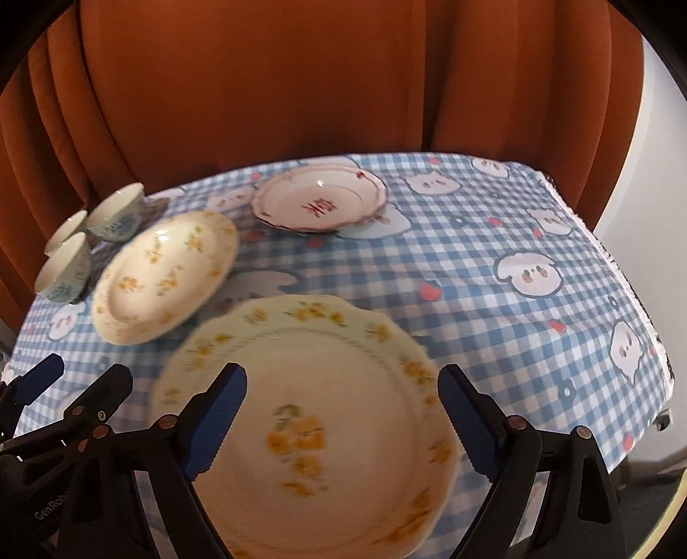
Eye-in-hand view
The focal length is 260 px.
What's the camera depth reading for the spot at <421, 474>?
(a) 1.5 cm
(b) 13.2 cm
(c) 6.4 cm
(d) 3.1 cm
(b) 13.2 cm
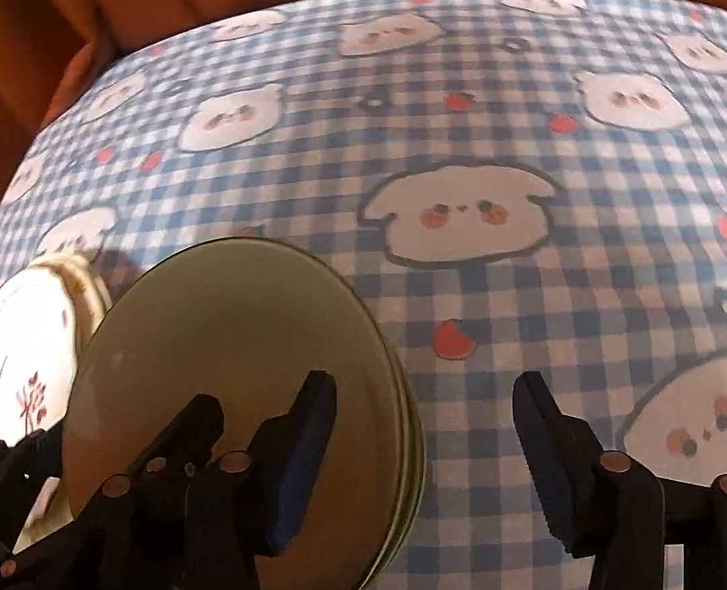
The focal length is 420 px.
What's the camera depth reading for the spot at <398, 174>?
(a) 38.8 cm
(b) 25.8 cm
(b) 25.8 cm
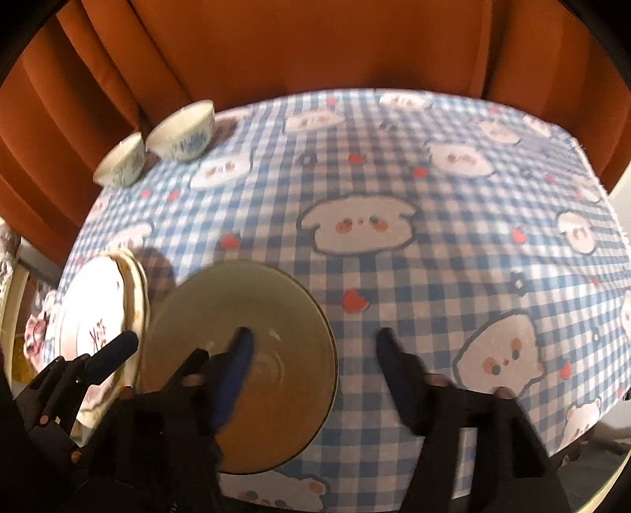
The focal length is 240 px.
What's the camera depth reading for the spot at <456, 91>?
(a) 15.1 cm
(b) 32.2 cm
(b) 32.2 cm
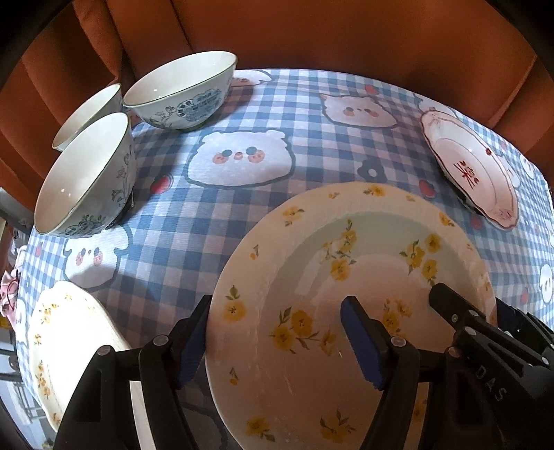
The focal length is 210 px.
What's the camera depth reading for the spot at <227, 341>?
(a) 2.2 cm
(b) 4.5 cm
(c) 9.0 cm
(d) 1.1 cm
(c) 9.0 cm
